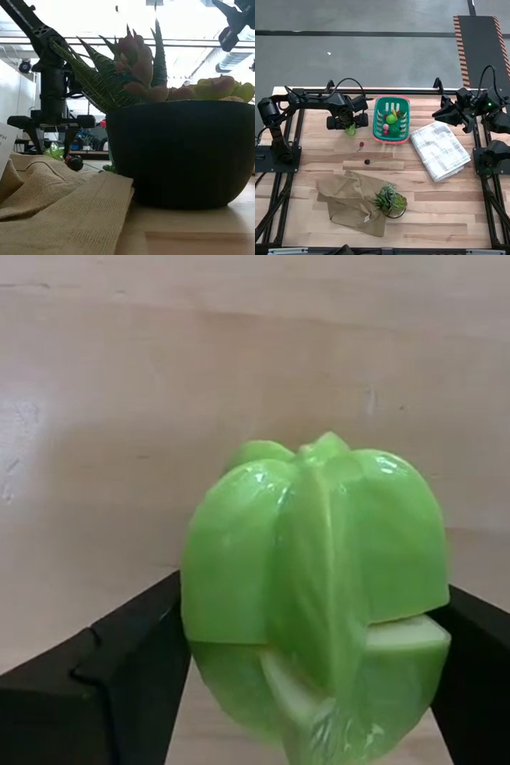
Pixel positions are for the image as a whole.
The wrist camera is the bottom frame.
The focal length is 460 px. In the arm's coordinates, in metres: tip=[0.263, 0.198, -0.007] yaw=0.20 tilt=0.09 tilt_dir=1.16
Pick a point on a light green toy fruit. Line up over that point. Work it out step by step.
Light green toy fruit: pixel (313, 615)
Spot straight below the gripper: (307, 594)
Error right in the image: about -0.004 m
Error up in the image: about 0.011 m, ignoring height (the point only appears below the landing spot because of the viewpoint)
Image right, in the arm's axes = (cos(yaw), sin(yaw)) = (cos(0.20), sin(0.20)) = (0.980, 0.199)
Image up, in the arm's axes = (-sin(yaw), cos(yaw)) = (-0.199, 0.980)
Move = error right * image right + error up * image up = -0.004 * (0.980, 0.199) + 0.011 * (-0.199, 0.980) = (-0.006, 0.010) m
Target = tip + move = (0.263, 0.198) + (-0.006, 0.010) = (0.257, 0.208) m
Distance to move = sqrt((-0.006)^2 + 0.010^2) = 0.012 m
Lined up before the move (within 0.02 m)? 0.012 < 0.02, so yes
